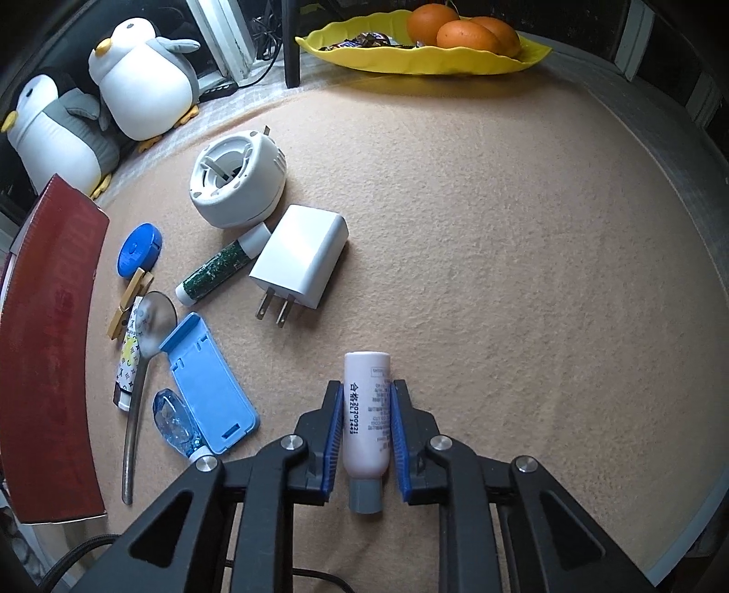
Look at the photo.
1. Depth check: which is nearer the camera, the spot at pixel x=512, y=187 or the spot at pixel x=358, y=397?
spot at pixel x=358, y=397
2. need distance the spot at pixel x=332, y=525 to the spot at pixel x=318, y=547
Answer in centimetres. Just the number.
1.8
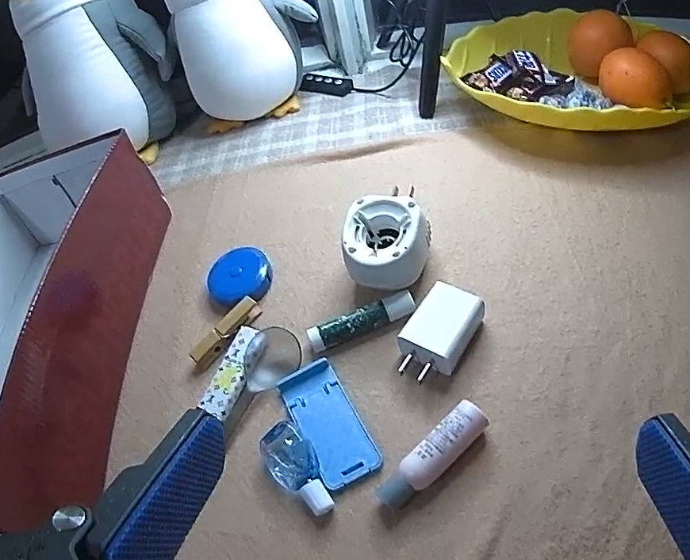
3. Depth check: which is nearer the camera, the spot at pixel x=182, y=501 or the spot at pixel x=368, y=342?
spot at pixel x=182, y=501
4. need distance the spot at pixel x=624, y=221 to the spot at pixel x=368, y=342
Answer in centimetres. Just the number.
21.3
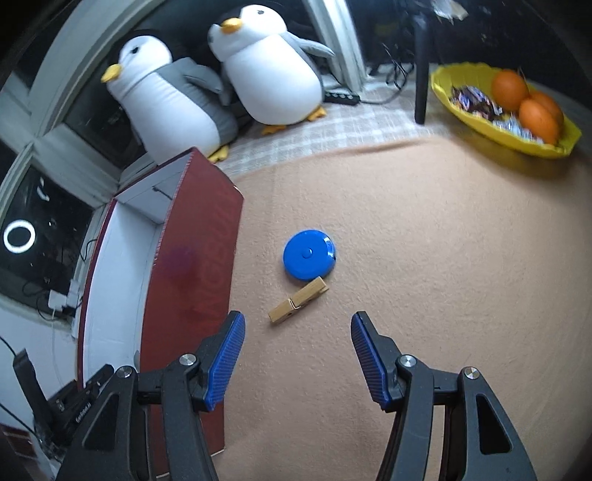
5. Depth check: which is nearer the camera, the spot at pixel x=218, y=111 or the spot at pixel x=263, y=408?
spot at pixel x=263, y=408
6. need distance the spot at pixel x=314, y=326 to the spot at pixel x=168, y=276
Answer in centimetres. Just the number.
13.3
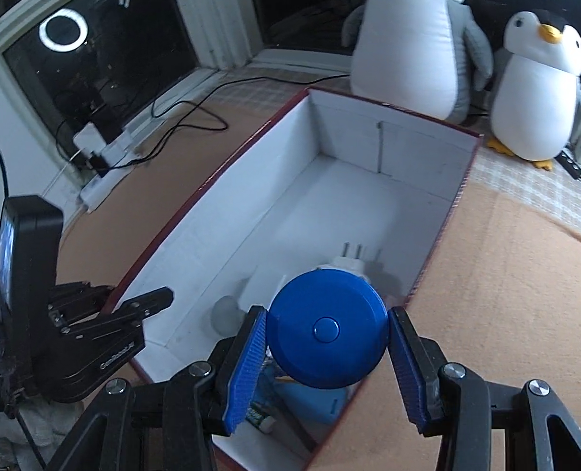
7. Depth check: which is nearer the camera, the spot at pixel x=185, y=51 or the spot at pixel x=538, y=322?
spot at pixel x=538, y=322
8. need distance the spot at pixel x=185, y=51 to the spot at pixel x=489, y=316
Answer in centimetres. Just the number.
73.3
